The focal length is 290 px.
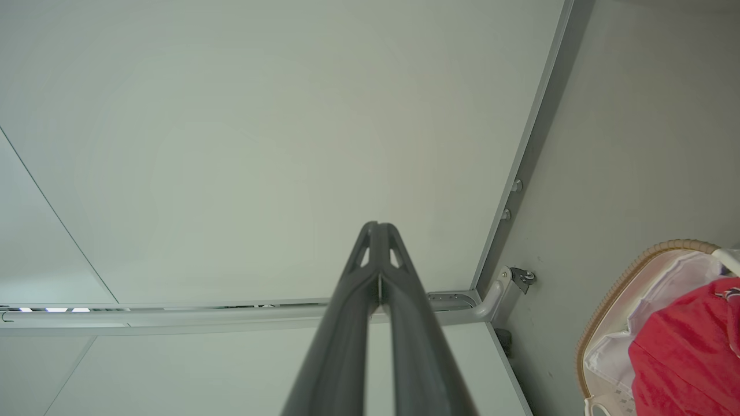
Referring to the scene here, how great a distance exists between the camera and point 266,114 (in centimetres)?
59.9

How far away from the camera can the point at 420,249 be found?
2.783 feet

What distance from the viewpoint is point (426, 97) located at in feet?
1.989

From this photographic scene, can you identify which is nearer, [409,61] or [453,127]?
[409,61]

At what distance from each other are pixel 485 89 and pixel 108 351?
109.8 centimetres

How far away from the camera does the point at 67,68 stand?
504 millimetres

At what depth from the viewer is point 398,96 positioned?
602 mm

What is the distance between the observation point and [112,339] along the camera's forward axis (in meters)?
0.702

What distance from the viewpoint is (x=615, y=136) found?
0.504m

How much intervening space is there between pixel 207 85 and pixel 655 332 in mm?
806

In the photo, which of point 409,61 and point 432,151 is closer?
point 409,61

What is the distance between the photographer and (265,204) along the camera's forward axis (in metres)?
0.710

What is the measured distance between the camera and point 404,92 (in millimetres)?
597

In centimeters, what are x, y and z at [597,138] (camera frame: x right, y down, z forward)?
(44.9, -13.4, 54.4)

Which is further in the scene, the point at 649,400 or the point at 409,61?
the point at 409,61

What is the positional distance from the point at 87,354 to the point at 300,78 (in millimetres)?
850

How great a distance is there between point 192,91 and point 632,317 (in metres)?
0.831

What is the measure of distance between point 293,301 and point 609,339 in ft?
2.628

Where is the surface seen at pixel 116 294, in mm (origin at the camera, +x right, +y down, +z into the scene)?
(-764, 265, 819)

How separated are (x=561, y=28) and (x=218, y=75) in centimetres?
68.8

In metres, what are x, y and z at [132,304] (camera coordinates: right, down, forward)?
(-0.737, 0.305, 0.848)
